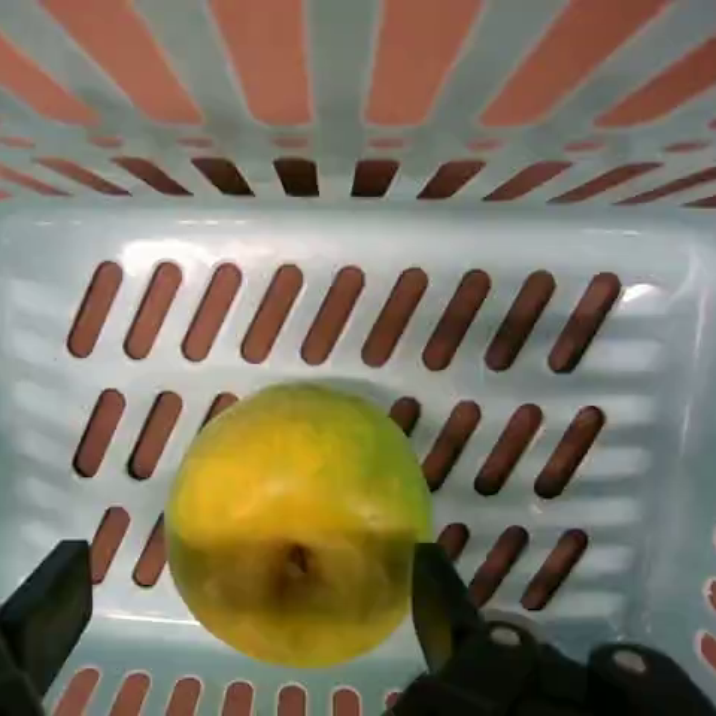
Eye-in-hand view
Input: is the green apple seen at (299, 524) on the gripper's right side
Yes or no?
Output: Yes
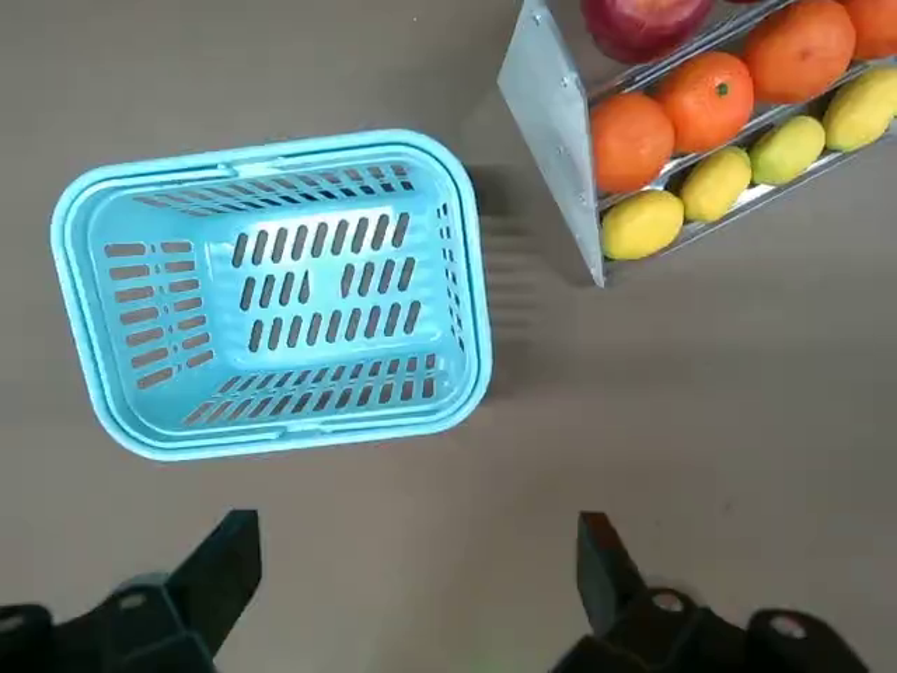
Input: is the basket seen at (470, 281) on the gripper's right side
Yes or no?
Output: Yes
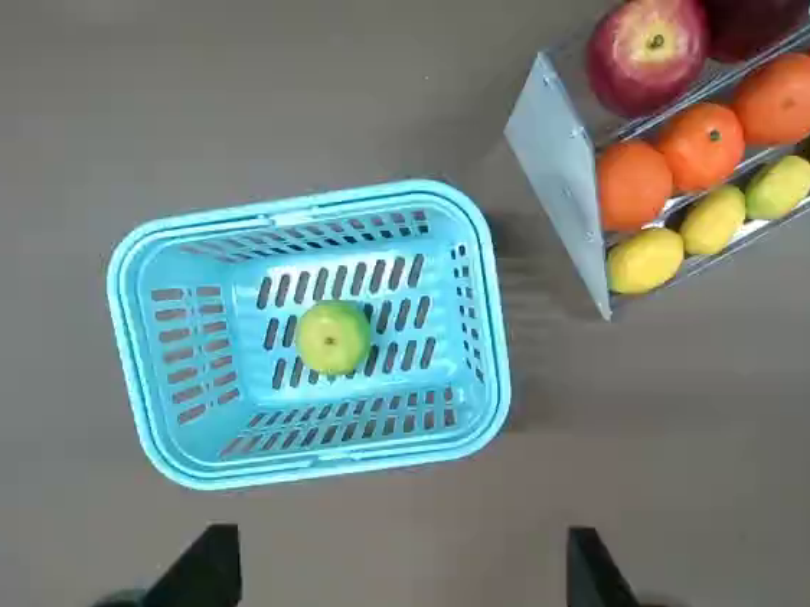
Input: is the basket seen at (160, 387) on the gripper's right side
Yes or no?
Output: No
